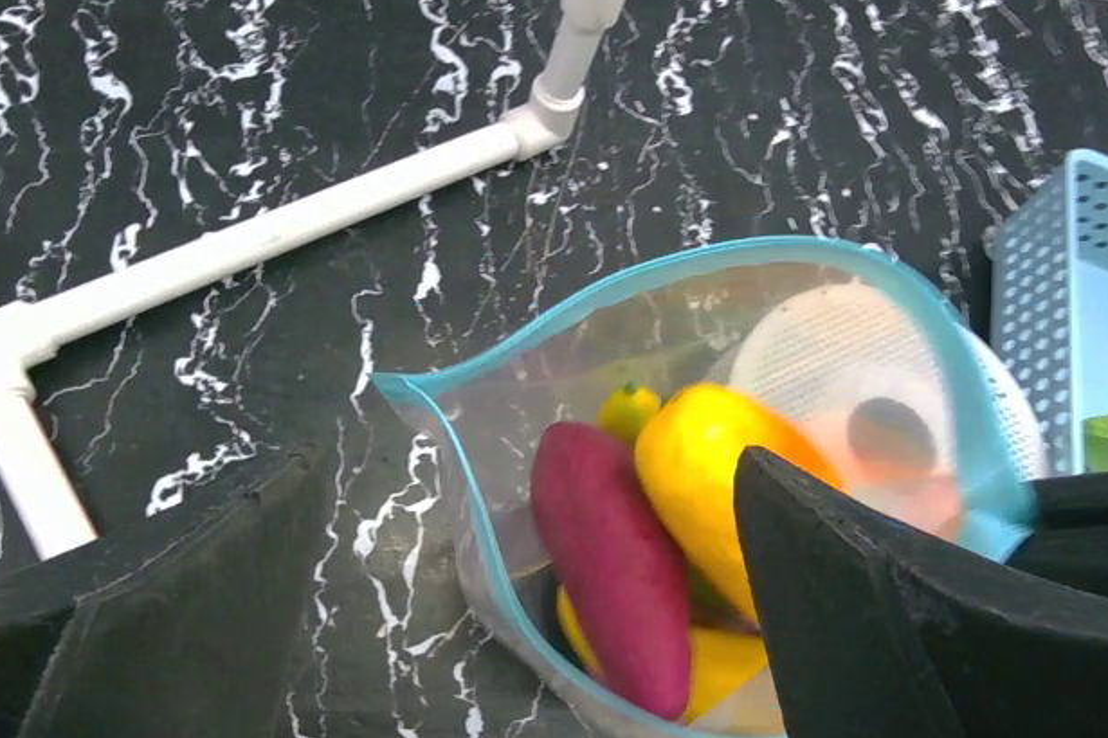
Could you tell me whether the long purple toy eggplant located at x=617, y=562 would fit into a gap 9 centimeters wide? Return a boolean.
True

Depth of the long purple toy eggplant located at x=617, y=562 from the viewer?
Approximately 27 centimeters.

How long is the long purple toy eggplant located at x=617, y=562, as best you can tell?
Approximately 11 centimeters.

